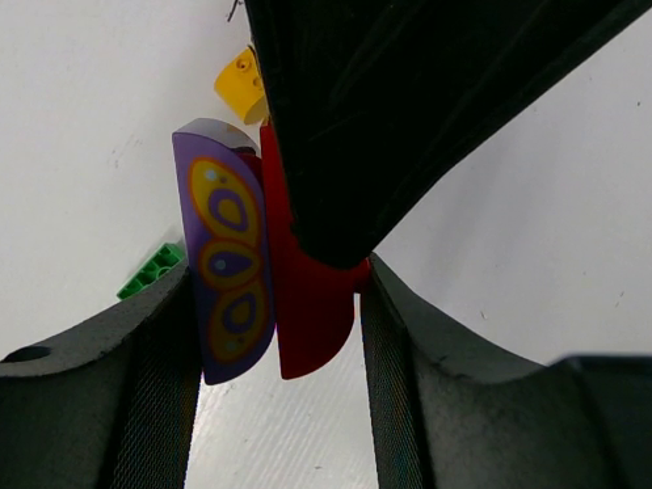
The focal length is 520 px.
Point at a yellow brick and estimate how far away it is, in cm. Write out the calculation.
Position in the image: (239, 85)
Opposite edges: (232, 61), (248, 125)
Size in pixels = √((248 − 232)² + (125 − 61)²) = 66 px
Actual size ≈ 4.3 cm
Depth = focal length × actual size / size in pixels = 520 × 4.3 / 66 = 33.9 cm
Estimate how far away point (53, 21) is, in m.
0.380
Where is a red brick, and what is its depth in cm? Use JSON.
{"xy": [311, 319], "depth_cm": 12.7}
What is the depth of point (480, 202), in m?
0.349
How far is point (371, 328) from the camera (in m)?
0.116
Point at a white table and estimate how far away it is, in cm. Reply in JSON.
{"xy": [34, 75], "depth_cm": 37.7}
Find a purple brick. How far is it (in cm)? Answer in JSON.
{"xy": [227, 258], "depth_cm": 11.8}
